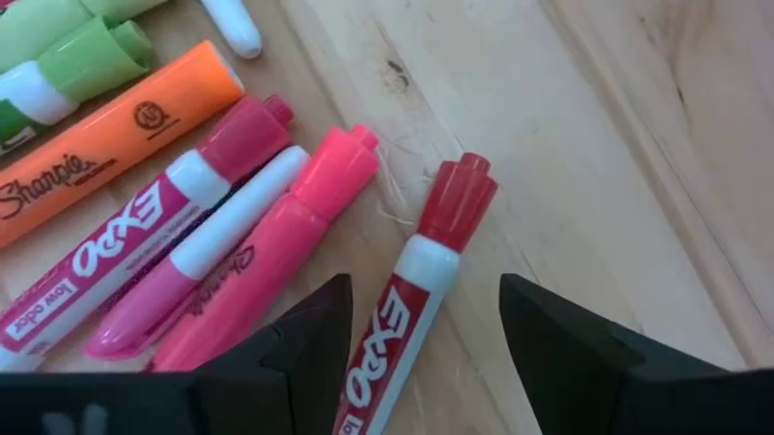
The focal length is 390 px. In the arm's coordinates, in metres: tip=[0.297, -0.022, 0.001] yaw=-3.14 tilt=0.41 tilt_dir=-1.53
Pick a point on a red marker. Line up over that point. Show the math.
Red marker: at (416, 296)
Where the gripper would land: (425, 285)
Gap right in the image ≈ -0.003 m
Gap up in the image ≈ -0.003 m
Image right, in the arm's axes = (cos(yaw), sin(yaw)) = (cos(-3.14), sin(-3.14)) = (-1.000, -0.002)
Image up, in the arm's axes = (-sin(yaw), cos(yaw)) = (0.002, -1.000)
Move = gap right * image right + gap up * image up = -0.003 * (-1.000, -0.002) + (-0.003) * (0.002, -1.000) = (0.003, 0.003) m
Goal = tip + move = (0.297, -0.022) + (0.003, 0.003) = (0.300, -0.019) m
Distance to move = sqrt(0.003^2 + 0.003^2) = 0.004 m
Lined up before moving (within 0.02 m)? 0.004 < 0.02, so yes
